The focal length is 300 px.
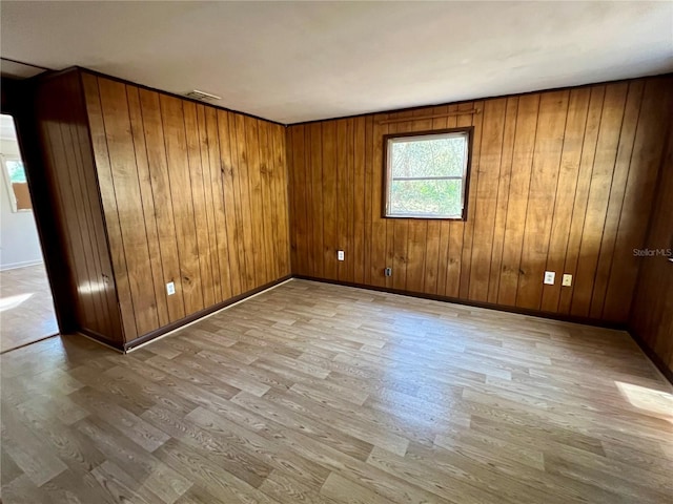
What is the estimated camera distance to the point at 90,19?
1480 millimetres

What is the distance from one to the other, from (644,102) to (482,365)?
8.29 feet

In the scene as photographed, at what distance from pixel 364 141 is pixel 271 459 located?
3.24 metres

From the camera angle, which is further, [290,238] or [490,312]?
[290,238]

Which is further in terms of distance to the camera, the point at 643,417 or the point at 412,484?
the point at 643,417

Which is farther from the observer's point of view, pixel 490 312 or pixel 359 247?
pixel 359 247

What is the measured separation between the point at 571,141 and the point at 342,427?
3056mm

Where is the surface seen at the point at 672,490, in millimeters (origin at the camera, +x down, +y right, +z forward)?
(1056, 1483, 1312)

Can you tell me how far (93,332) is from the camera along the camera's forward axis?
9.09 feet

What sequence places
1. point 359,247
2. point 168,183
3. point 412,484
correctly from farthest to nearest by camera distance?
1. point 359,247
2. point 168,183
3. point 412,484

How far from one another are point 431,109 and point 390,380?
2728 mm

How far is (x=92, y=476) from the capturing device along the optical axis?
143 cm

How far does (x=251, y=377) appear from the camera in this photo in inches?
84.9

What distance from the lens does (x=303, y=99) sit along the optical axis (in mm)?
2891

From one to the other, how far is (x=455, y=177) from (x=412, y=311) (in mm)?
1525

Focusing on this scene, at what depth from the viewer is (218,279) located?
10.9 feet

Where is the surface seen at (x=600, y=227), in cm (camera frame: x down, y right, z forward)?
(-22, 240, 270)

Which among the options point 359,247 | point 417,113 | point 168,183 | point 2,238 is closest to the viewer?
point 168,183

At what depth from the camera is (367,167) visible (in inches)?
143

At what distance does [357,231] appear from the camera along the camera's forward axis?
388 cm

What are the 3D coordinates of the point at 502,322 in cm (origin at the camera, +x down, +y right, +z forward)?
(71, 165, 296)

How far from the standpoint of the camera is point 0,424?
1753 mm

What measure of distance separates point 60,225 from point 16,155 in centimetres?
449
